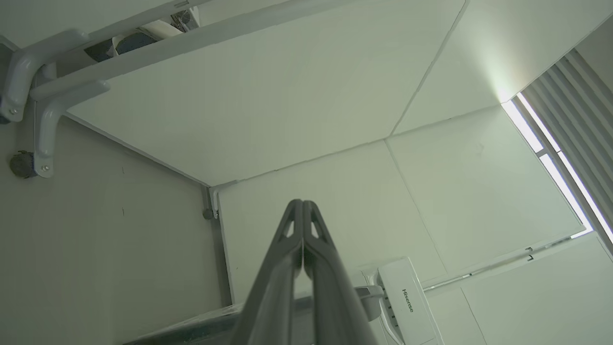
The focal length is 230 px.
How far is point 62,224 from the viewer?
1.775 feet

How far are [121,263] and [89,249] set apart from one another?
0.346 feet

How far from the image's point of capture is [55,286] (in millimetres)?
479

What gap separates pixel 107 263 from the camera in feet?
2.05

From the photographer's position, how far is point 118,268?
0.66 metres

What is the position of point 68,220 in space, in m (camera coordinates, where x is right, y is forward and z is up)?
(-0.602, 0.561, -0.084)

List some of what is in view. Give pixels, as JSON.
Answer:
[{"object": "white unit marked Hisense", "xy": [406, 299]}]

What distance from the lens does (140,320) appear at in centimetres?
65.9

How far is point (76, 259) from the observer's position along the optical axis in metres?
0.55

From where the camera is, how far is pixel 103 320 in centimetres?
55.6

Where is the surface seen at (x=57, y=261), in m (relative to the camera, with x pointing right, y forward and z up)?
(-0.569, 0.500, -0.169)

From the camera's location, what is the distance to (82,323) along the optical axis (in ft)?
1.65
